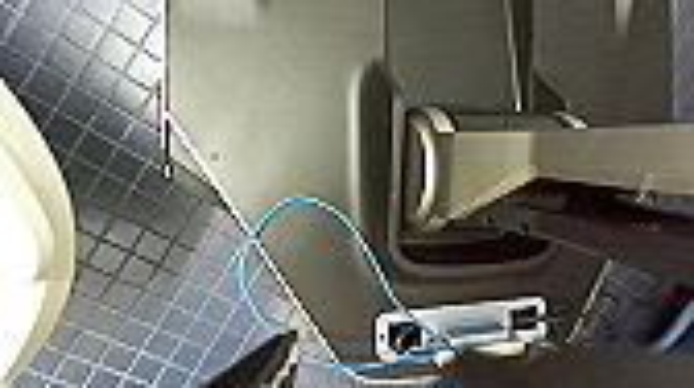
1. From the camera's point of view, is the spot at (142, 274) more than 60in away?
no
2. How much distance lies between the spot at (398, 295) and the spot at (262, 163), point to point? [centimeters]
20.8cm
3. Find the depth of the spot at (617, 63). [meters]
0.486m
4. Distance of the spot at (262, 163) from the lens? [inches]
14.9in
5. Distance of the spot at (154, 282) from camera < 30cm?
no
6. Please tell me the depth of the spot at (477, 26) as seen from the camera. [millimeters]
470mm
